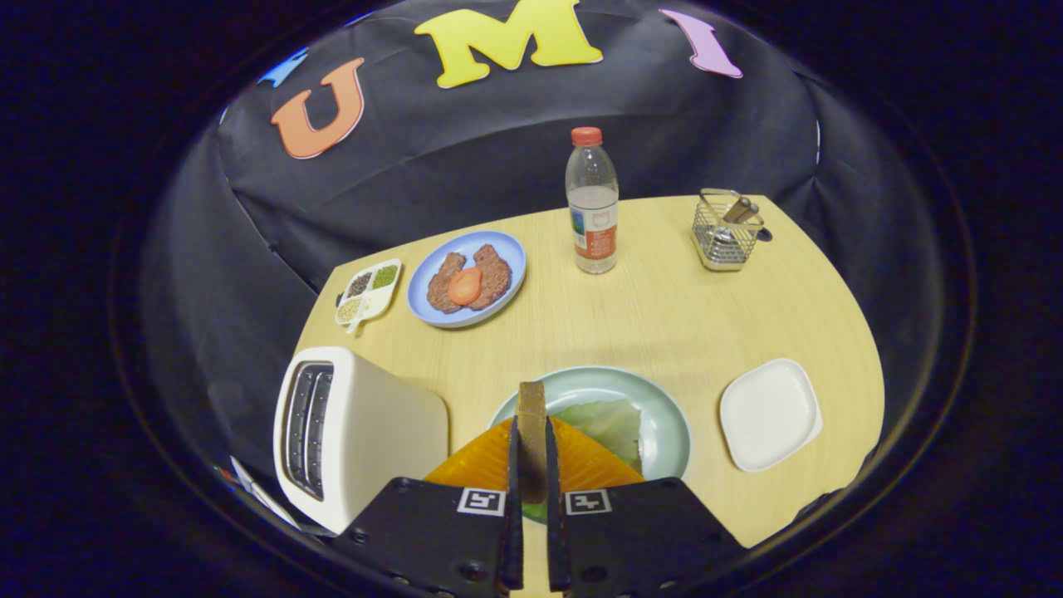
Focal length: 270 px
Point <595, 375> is 2 centimetres above the table.
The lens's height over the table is 30 centimetres.
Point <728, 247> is 5 centimetres above the table.
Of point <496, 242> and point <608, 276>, point <608, 276> is lower.
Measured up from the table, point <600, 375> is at 2 centimetres.
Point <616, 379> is 2 centimetres above the table.
